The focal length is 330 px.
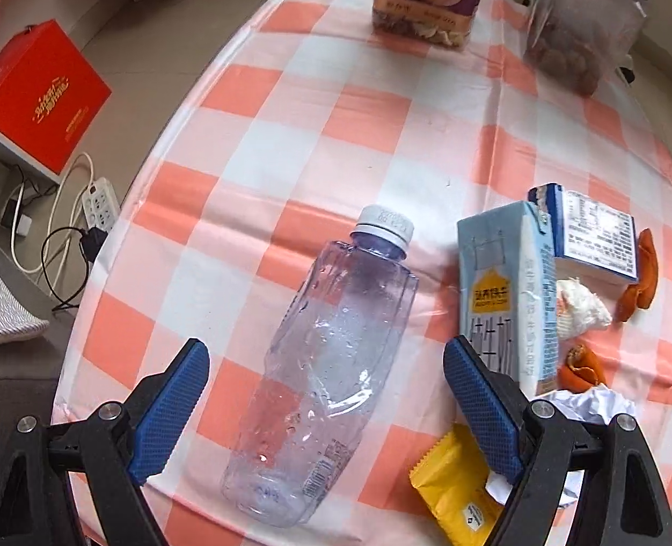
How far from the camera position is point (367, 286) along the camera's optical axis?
0.159 m

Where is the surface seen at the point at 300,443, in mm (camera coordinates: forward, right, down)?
(147, -17, 84)

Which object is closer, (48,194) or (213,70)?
(213,70)

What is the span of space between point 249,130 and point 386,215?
135 mm

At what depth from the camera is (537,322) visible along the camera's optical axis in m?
0.137

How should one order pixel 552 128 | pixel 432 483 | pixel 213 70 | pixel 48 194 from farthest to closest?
1. pixel 48 194
2. pixel 213 70
3. pixel 552 128
4. pixel 432 483

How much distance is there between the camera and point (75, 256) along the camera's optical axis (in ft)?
1.645

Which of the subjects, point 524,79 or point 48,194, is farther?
point 48,194

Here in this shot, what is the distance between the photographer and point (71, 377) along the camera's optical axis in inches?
7.61

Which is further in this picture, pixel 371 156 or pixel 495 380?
pixel 371 156

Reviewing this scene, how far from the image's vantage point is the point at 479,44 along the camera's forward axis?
24.2 cm

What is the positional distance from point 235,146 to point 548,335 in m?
0.238

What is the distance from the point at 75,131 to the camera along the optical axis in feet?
1.808

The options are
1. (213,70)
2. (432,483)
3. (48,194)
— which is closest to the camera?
(432,483)

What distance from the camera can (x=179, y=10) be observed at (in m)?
0.669

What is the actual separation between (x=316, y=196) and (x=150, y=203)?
0.130 metres

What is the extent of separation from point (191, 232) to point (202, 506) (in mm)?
195

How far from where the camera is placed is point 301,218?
21.3 centimetres

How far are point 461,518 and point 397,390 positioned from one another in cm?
9.8

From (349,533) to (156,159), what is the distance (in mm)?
311

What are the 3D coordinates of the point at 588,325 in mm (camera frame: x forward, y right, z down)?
(165, 162, 36)

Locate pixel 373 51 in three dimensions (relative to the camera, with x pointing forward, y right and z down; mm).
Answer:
(244, 35, -195)

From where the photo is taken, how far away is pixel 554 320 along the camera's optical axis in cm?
14.0
